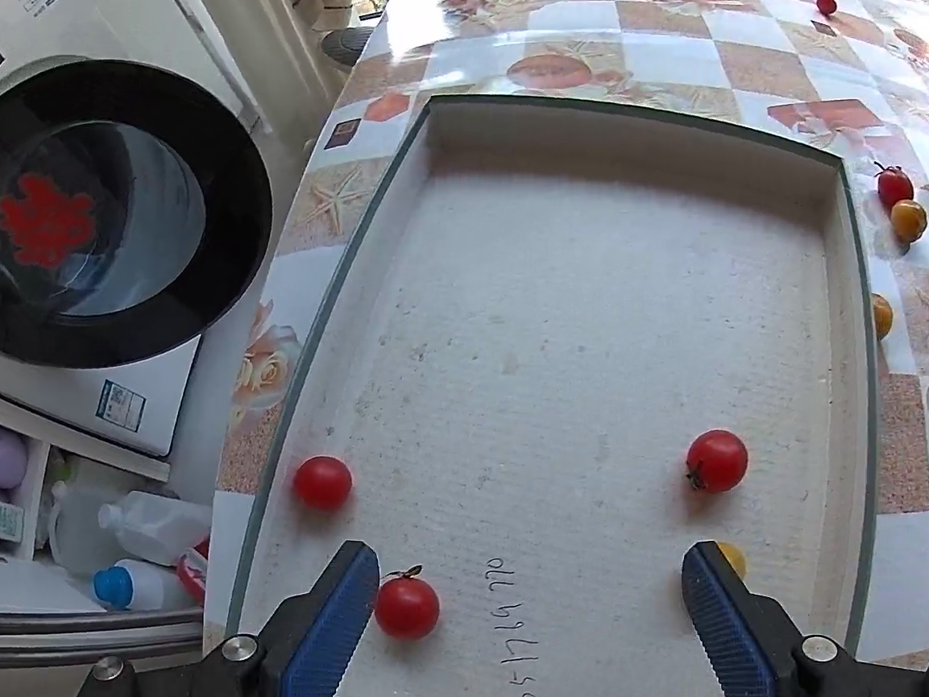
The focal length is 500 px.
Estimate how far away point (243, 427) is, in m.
0.206
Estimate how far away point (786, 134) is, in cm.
22.8
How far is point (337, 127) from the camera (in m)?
0.262
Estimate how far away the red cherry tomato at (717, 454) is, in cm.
16.7
